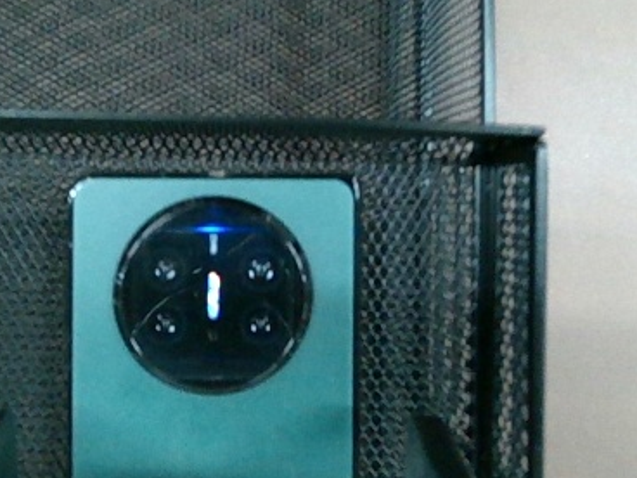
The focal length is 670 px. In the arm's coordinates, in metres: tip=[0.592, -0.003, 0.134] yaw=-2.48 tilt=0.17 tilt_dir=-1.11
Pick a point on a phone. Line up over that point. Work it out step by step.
Phone: at (215, 465)
Spot straight below the gripper: (216, 431)
Offset right in the image ≈ 0.000 m
Offset up in the image ≈ -0.006 m
Image right, in the arm's axes = (cos(yaw), sin(yaw)) = (cos(-2.48), sin(-2.48)) = (-0.789, -0.614)
Image up, in the arm's axes = (-sin(yaw), cos(yaw)) = (0.614, -0.789)
Move = offset right × image right + offset up × image up = 0.000 × (-0.789, -0.614) + (-0.006) × (0.614, -0.789) = (-0.004, 0.005) m
Goal = tip + move = (0.592, -0.003) + (-0.004, 0.005) = (0.588, 0.002) m
Length of the move = √((-0.004)² + 0.005²) = 0.006 m
Lined up before the move (within 0.02 m)? 0.006 < 0.02, so yes
